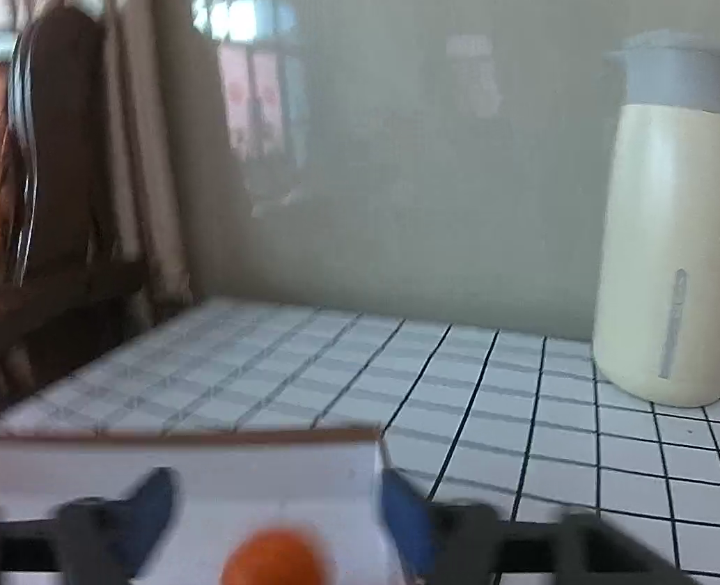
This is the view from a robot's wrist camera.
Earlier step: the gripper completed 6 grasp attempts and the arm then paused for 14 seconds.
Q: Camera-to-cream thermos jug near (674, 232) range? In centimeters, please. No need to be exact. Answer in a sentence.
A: The camera is 32 centimeters from the cream thermos jug near (674, 232).
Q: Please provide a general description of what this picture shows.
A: The picture shows a table with a white surface and dark grid lines, on which stand a cream jug with a grey top and a white box-like object near a blurred orange item, with a dark wooden chair and a curtain to the left.
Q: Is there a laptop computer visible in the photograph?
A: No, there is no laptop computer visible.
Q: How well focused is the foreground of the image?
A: Blurred and out of focus.
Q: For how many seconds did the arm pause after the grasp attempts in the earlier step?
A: The arm paused for 14 seconds.
